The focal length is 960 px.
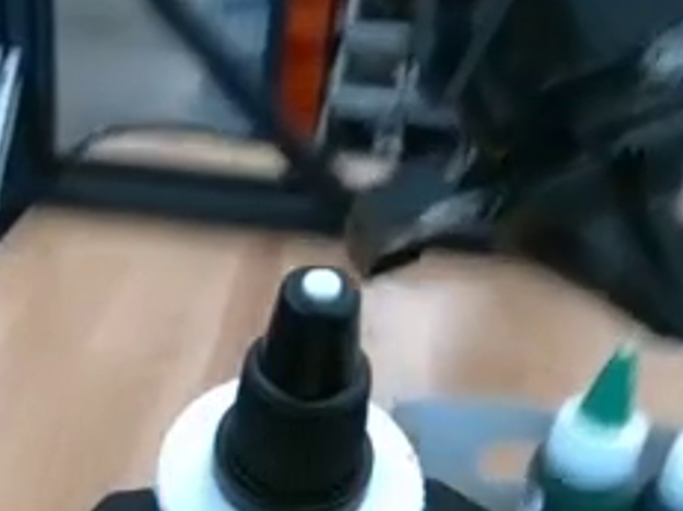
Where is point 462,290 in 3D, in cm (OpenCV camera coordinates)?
(7.2, 2.3, 61.6)

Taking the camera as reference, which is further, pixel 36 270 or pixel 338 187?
pixel 338 187

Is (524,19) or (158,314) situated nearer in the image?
(524,19)

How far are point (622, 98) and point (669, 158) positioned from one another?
2.9cm

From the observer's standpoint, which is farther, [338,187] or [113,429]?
[338,187]

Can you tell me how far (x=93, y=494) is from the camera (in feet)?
1.290

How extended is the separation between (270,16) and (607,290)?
2.267m

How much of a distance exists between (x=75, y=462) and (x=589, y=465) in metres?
0.222

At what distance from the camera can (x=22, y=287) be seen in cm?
55.2

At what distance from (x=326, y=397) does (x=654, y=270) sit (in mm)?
301

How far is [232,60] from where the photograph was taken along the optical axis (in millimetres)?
626

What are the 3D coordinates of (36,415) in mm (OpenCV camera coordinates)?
(-146, 76, 439)

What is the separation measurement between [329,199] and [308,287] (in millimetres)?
586

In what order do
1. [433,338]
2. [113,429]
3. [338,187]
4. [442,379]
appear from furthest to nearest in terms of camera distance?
[338,187] → [433,338] → [442,379] → [113,429]

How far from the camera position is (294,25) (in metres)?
2.480

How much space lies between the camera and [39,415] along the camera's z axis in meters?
0.440

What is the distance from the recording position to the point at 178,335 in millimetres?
524

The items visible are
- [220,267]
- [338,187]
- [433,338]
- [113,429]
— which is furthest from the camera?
[338,187]

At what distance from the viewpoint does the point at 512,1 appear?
1.200 feet

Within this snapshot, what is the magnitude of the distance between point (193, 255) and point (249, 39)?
203.7cm

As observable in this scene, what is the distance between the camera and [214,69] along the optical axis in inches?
24.64

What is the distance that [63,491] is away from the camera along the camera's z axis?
39.0cm

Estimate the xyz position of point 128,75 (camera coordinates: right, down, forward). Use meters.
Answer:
(-0.688, -0.574, 3.062)
